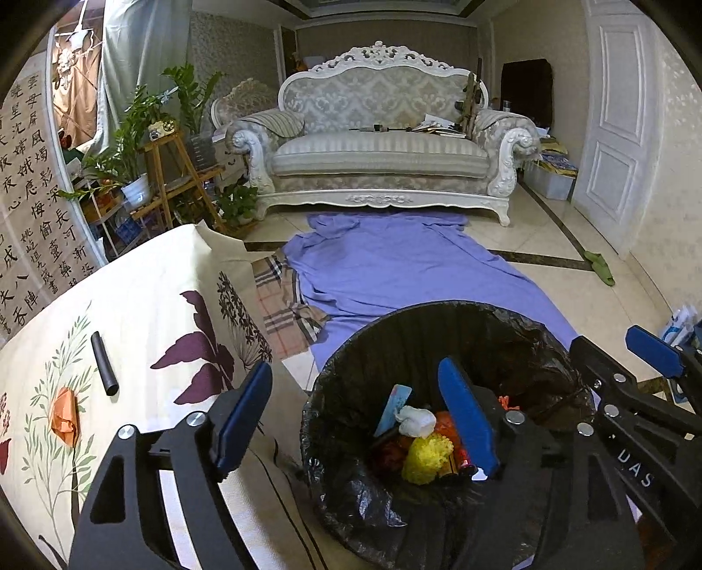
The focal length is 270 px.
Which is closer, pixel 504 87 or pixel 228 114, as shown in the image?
pixel 228 114

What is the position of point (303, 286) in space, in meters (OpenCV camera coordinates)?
(-0.224, -0.035, 1.152)

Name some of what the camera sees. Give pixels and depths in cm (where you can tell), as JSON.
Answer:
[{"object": "white sofa", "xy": [377, 149], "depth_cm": 129.7}, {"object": "white door", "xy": [614, 123]}, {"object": "plaid cloth", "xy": [281, 303], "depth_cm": 109.0}, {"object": "white crumpled paper", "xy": [416, 421], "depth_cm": 27.5}, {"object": "black tube", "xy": [104, 364]}, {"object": "yellow ball", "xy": [428, 454], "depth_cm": 25.1}]

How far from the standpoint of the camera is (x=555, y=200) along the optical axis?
1.843m

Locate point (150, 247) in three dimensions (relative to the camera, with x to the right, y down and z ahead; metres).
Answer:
(-0.292, -0.068, 0.298)

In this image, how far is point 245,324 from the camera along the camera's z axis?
1.120 feet

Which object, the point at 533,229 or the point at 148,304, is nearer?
the point at 148,304

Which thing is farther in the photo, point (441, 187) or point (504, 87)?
point (504, 87)

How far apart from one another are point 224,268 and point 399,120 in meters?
1.878

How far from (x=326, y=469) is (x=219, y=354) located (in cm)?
12.7

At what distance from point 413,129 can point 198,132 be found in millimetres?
1330

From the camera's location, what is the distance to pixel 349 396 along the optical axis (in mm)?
252

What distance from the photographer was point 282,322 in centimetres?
101.4

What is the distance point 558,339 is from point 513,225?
929mm

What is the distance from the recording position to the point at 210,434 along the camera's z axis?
66 mm

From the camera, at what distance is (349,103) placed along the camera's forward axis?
5.369 ft

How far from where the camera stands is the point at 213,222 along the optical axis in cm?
137.8

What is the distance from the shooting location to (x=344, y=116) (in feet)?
5.554
